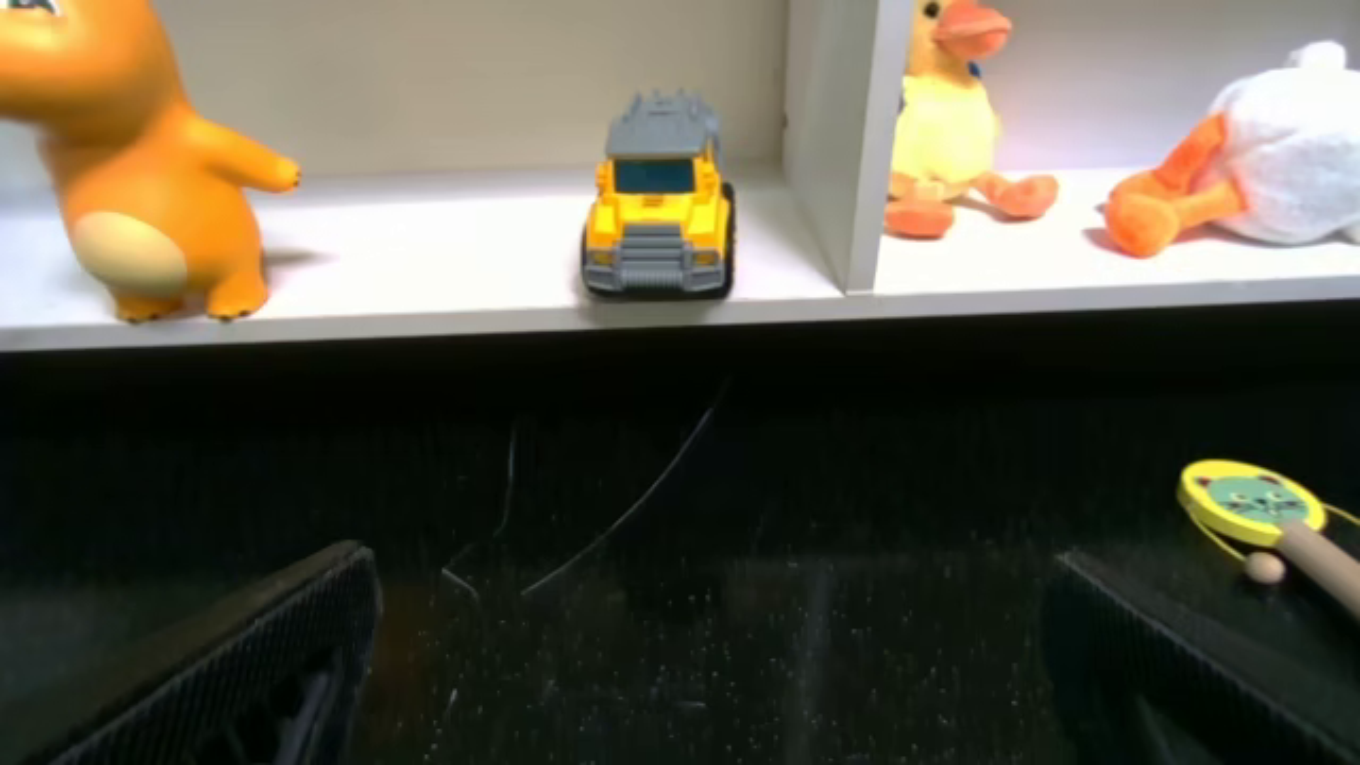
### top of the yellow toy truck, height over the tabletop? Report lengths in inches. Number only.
6.6

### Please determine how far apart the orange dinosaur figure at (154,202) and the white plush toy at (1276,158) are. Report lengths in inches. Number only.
17.8

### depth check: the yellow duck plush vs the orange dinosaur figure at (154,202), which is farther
yellow duck plush

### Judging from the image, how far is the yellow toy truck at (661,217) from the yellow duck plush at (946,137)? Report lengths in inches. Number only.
6.6

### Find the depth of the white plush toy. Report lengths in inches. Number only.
11.3

